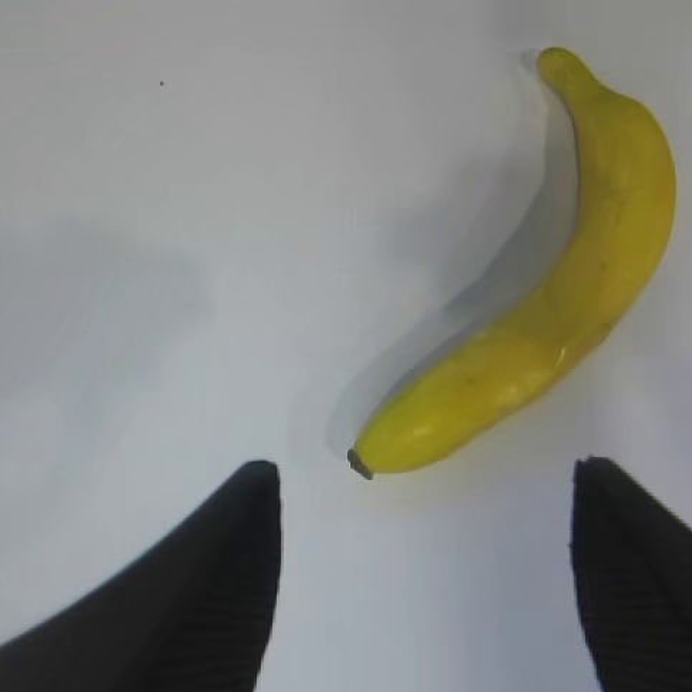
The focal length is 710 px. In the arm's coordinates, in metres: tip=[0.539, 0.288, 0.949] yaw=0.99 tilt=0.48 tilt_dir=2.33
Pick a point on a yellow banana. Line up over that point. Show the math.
Yellow banana: pixel (551, 297)
Where the gripper would land: (375, 445)
Error right in the picture ≈ 0.066 m
Error up in the picture ≈ 0.056 m
Picture right, in the arm's axes = (cos(yaw), sin(yaw)) = (cos(0.99), sin(0.99)) = (0.549, 0.836)
Picture up, in the arm's axes = (-sin(yaw), cos(yaw)) = (-0.836, 0.549)
Move = error right × picture right + error up × picture up = 0.066 × (0.549, 0.836) + 0.056 × (-0.836, 0.549) = (-0.011, 0.086) m
New position = tip + move = (0.539, 0.288) + (-0.011, 0.086) = (0.528, 0.374) m
Distance to move = √((-0.011)² + 0.086²) = 0.087 m
Lined up before moving (within 0.02 m)? 0.087 ≥ 0.02, so no
